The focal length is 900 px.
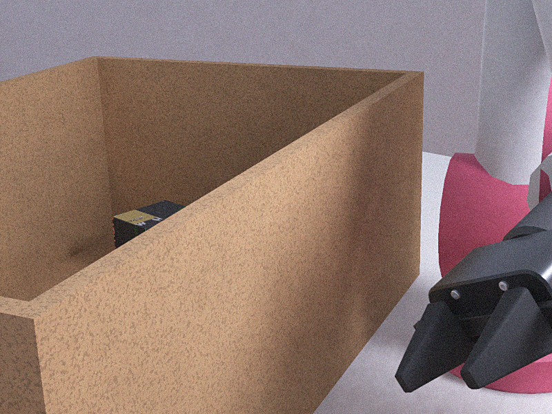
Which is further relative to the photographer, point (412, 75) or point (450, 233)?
point (412, 75)

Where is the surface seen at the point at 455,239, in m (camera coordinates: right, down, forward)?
(0.144, 0.026, 0.722)

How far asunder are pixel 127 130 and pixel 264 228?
0.506m

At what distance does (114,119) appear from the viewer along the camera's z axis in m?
1.060

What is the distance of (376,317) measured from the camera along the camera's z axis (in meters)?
0.840

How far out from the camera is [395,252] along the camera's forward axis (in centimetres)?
87.3

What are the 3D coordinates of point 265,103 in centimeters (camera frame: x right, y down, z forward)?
(-1.1, -11.2, 96.8)

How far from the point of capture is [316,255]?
2.238 ft

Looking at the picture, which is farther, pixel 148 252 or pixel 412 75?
pixel 412 75

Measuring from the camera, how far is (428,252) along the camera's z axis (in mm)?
1027

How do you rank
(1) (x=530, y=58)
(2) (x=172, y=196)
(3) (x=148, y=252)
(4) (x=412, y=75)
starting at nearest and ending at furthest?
(3) (x=148, y=252), (1) (x=530, y=58), (4) (x=412, y=75), (2) (x=172, y=196)

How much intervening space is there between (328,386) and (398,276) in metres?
0.191

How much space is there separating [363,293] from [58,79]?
0.427 metres

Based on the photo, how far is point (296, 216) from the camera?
638 millimetres

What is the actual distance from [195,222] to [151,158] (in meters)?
0.562

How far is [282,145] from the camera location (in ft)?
3.201

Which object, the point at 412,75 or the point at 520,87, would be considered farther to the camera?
the point at 412,75

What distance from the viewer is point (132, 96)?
1039mm

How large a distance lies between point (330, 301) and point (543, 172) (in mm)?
261

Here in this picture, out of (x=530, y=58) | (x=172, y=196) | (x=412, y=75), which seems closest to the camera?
(x=530, y=58)

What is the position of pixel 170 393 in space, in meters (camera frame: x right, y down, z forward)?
(-0.059, 0.104, 0.501)

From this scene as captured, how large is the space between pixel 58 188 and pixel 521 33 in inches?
21.42

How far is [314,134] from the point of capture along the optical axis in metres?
0.670
